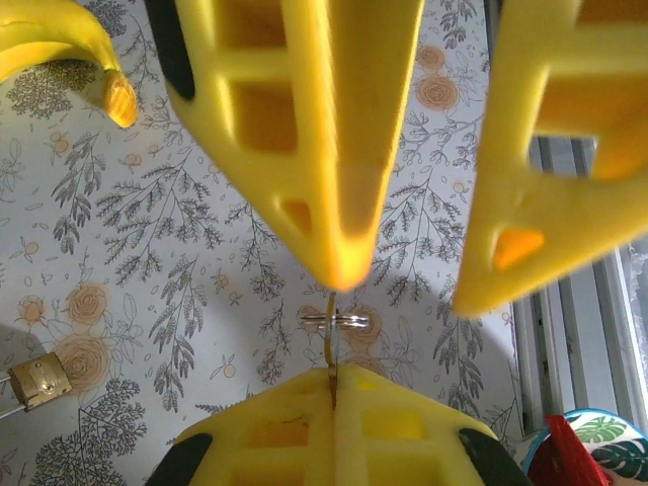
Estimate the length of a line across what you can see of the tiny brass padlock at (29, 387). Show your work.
Real size ≈ 3.0 cm
Opposite edges: (20, 362), (37, 406)
Size in pixels = √((37 - 20)² + (406 - 362)²) = 47 px
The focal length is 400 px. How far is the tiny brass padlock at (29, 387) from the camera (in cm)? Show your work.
Distance from the camera = focal length × real size / size in pixels = 400 × 3.0 / 47 = 25.5 cm
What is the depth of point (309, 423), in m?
0.069
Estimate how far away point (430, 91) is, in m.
0.357
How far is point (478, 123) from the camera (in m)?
0.347
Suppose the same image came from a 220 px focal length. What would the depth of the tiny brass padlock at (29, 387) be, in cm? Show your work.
Distance from the camera = focal length × real size / size in pixels = 220 × 3.0 / 47 = 14.0 cm
